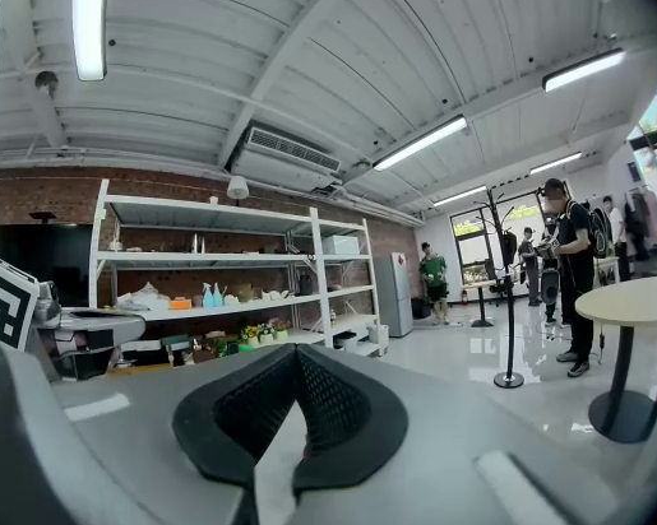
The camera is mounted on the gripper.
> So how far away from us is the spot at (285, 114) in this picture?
140.3 centimetres
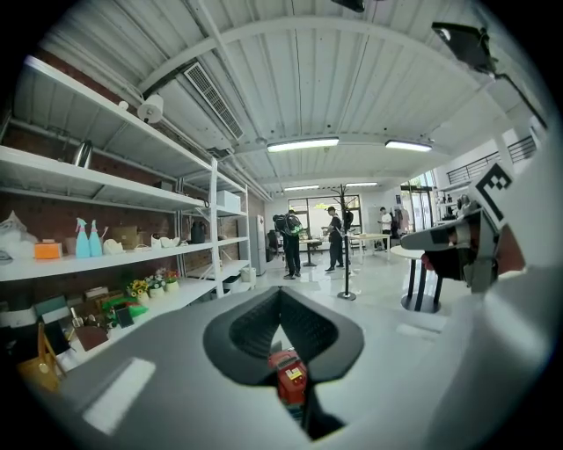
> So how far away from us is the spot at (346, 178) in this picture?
392.1 centimetres
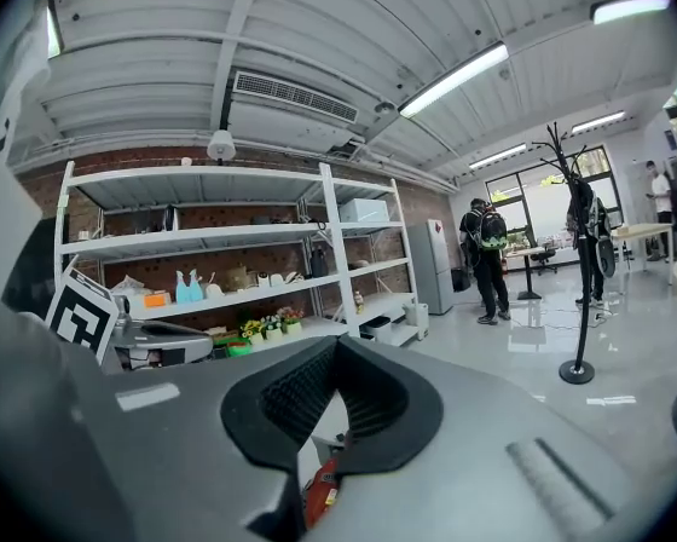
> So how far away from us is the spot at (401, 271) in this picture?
285.0 centimetres
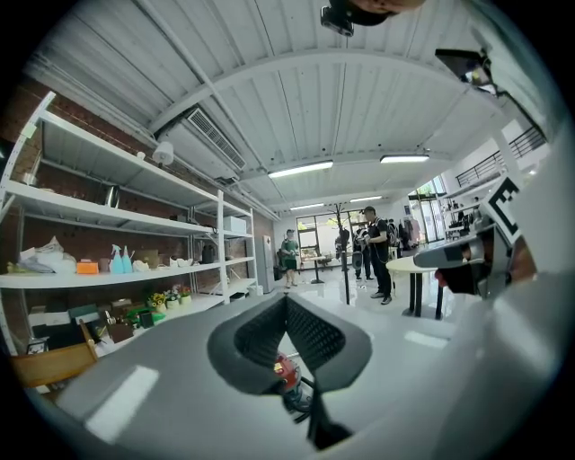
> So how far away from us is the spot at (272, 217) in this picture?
549.3 centimetres
